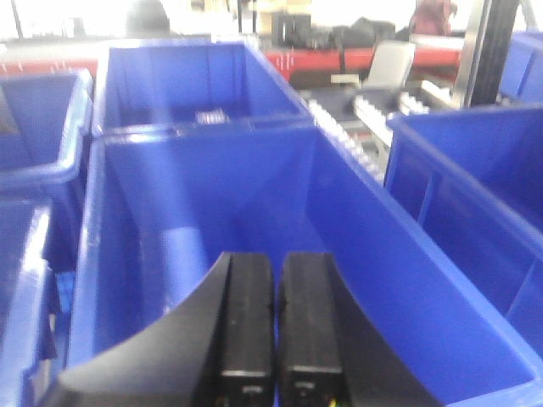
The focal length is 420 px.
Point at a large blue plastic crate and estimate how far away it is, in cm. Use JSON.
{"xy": [159, 84], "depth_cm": 100.0}
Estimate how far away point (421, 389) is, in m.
0.067
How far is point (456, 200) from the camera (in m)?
0.562
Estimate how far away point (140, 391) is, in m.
0.059
